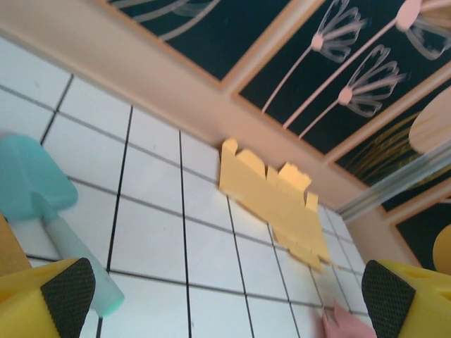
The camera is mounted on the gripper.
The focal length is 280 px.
The teal trowel, left of the hand or right of it?
Left.

depth from camera for the teal trowel
[inches]
10.8 in.

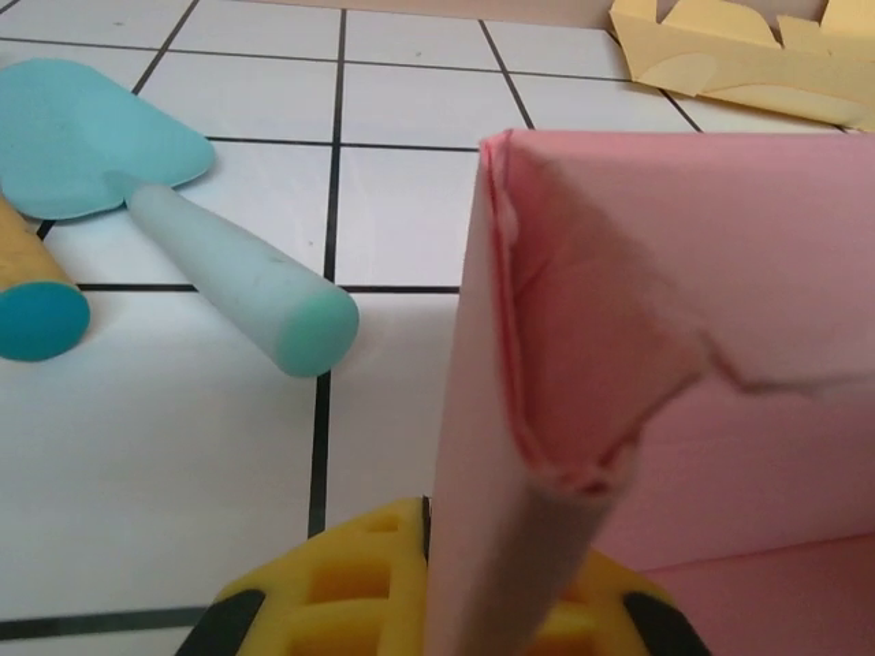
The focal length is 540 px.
The yellow cardboard at (779, 69), left of the hand or right of it?
Right.

depth from camera for the teal trowel
[inches]
8.0 in.

